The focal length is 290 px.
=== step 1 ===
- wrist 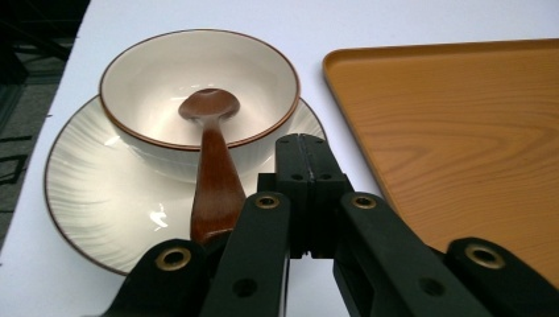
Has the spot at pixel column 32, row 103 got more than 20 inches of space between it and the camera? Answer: yes
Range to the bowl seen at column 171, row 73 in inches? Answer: 8.0
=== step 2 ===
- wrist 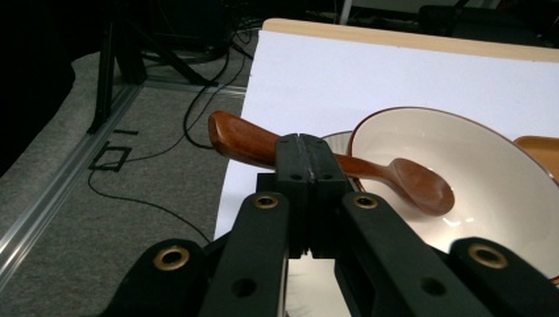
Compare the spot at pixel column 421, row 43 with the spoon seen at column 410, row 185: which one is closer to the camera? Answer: spoon seen at column 410, row 185
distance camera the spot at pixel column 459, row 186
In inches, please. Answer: 7.5
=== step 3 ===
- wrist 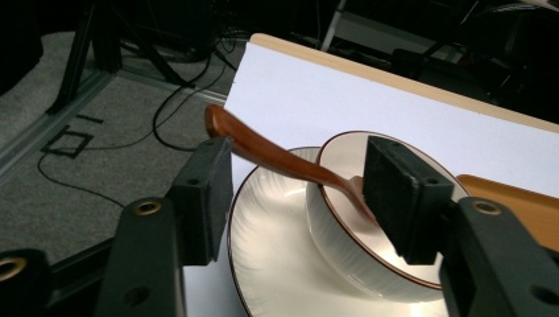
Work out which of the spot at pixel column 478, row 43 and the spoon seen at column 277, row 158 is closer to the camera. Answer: spoon seen at column 277, row 158
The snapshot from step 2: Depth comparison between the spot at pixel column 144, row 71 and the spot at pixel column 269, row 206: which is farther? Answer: spot at pixel column 144, row 71
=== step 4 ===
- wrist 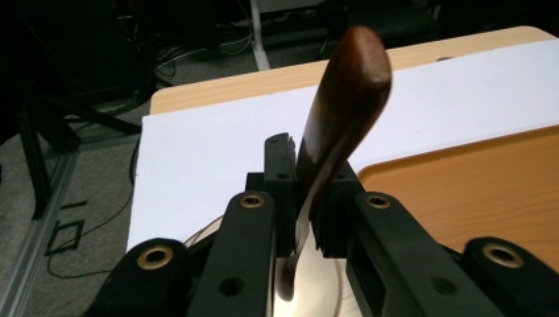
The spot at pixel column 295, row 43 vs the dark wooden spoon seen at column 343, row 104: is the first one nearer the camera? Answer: no
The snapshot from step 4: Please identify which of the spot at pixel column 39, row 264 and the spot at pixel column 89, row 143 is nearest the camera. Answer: spot at pixel column 39, row 264
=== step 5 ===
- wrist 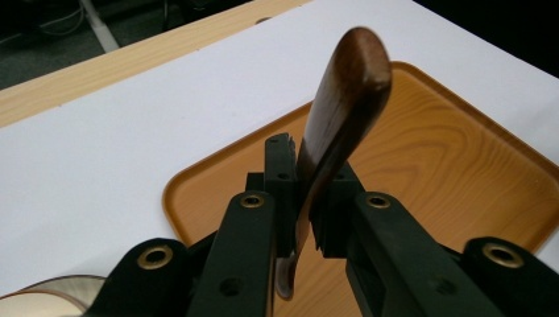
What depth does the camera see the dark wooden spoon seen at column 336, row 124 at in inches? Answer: 2.4
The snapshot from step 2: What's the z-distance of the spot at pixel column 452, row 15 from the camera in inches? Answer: 41.4
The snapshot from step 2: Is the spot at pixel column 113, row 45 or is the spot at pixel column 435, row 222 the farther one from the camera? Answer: spot at pixel column 113, row 45
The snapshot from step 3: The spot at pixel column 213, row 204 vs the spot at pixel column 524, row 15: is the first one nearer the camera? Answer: yes
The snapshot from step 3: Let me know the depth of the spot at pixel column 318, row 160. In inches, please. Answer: 7.0
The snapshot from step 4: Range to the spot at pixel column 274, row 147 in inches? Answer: 4.1
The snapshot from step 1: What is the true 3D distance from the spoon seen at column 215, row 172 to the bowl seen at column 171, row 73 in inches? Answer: 4.4
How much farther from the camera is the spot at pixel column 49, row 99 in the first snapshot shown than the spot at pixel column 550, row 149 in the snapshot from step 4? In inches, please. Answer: 31.3
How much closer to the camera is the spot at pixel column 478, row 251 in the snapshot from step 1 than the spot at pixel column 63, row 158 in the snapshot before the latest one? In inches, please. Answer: 48.2
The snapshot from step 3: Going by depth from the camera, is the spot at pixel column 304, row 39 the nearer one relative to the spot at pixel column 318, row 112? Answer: no
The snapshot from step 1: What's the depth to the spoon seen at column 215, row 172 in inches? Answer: 5.1
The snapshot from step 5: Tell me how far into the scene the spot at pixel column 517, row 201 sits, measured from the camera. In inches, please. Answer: 12.1
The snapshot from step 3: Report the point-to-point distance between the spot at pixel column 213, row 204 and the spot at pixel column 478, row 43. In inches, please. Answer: 55.3
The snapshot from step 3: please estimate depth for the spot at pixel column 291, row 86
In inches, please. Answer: 14.7
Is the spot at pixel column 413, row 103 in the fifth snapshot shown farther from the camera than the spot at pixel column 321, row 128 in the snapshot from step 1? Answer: yes
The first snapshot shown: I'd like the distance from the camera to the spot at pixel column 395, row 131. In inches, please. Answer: 10.1
